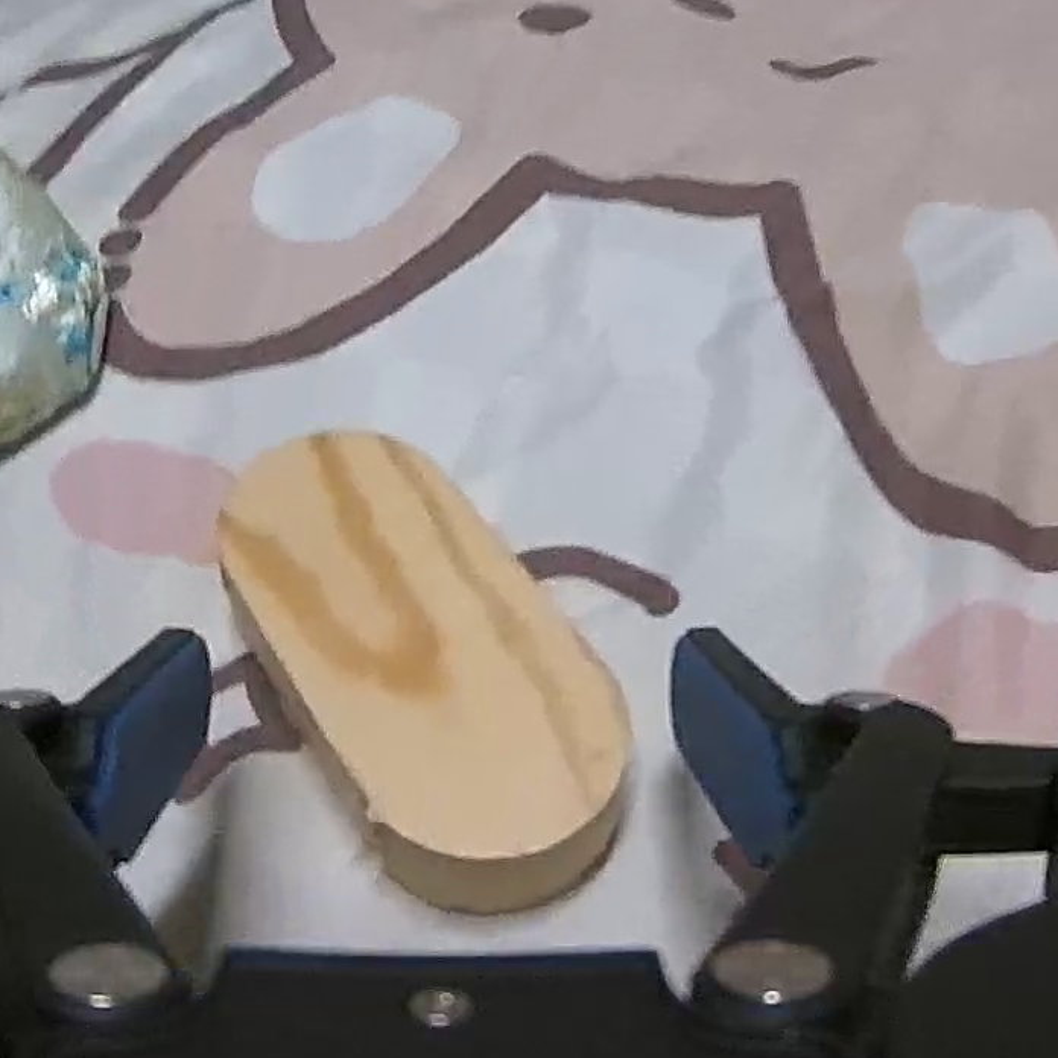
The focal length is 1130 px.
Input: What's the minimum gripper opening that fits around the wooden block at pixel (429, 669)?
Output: 44 mm
